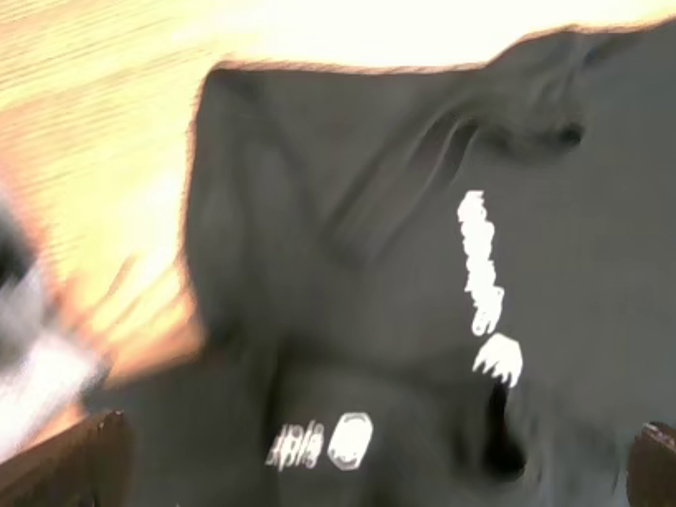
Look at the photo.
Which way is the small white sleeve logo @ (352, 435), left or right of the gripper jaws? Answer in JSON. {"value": "left"}
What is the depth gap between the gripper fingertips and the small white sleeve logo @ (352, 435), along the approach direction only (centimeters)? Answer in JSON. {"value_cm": 12.4}
